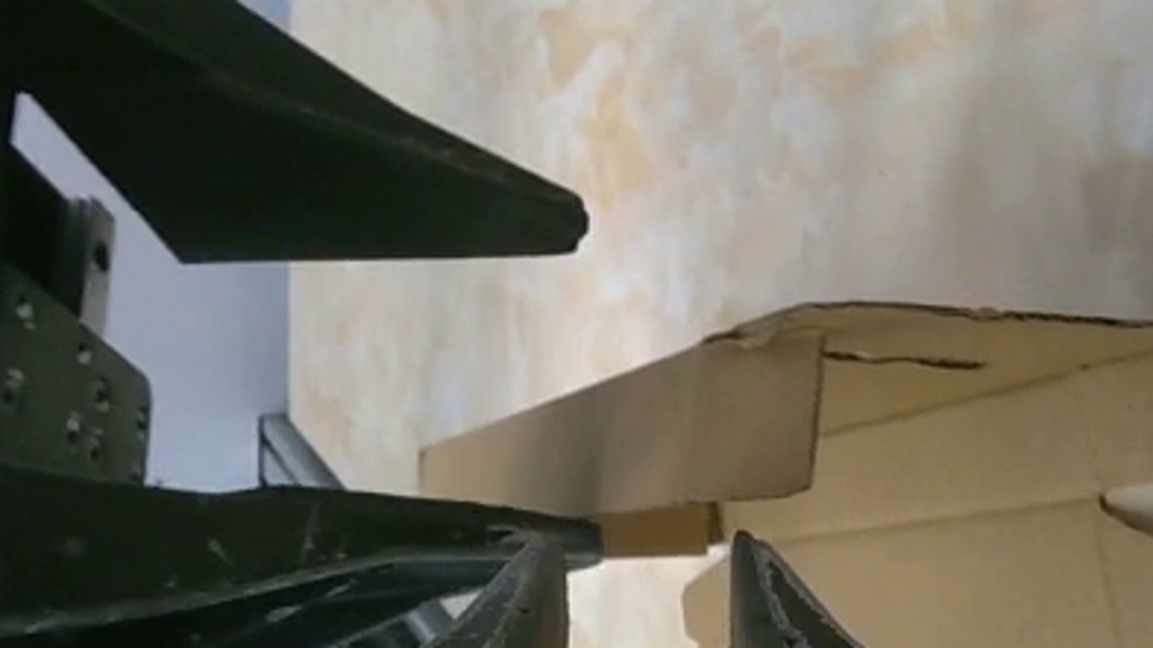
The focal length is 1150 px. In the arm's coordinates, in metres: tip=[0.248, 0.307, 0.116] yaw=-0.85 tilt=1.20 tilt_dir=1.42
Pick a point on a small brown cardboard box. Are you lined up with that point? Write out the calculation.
Small brown cardboard box: at (922, 455)
Spot straight below the gripper: (648, 564)
Gap right in the image ≈ -0.055 m (as if seen from straight overhead; perspective puts the point's pixel right of the landing spot)
Gap up in the image ≈ 0.003 m
Image right, in the arm's axes = (cos(yaw), sin(yaw)) = (cos(-0.85), sin(-0.85)) = (0.660, -0.751)
Image up, in the arm's axes = (-sin(yaw), cos(yaw)) = (0.751, 0.660)
Move = gap right × image right + gap up × image up = -0.055 × (0.660, -0.751) + 0.003 × (0.751, 0.660) = (-0.034, 0.043) m
Target = tip + move = (0.248, 0.307) + (-0.034, 0.043) = (0.214, 0.350) m
Distance to move = √((-0.034)² + 0.043²) = 0.055 m
Lined up (within 0.02 m)? 0.055 ≥ 0.02, so no
